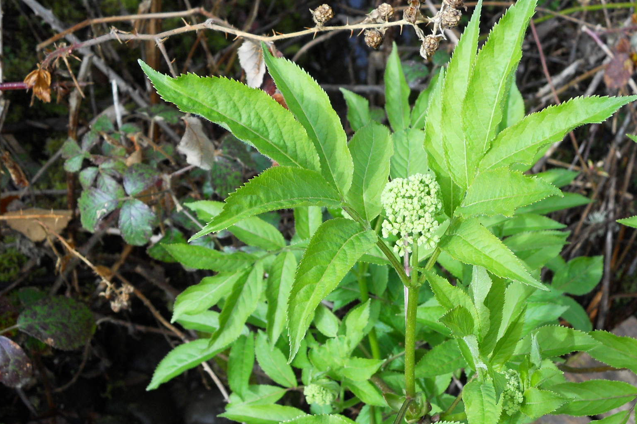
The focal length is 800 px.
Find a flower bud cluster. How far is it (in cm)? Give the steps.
Position in the image: (411, 210)
Endpoints: (404, 252), (417, 173)
Size in pixels = sqrt((417 - 404)**2 + (252 - 173)**2) = 80 px
Physical size ~ 4.3 cm
Depth = focal length * physical size / size in pixels = 800 * 4.3 / 80 = 43.0 cm
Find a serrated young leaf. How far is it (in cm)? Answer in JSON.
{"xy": [456, 114], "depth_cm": 43.0}
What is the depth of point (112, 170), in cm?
75.9
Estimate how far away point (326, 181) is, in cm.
42.5
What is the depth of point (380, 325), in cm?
73.3
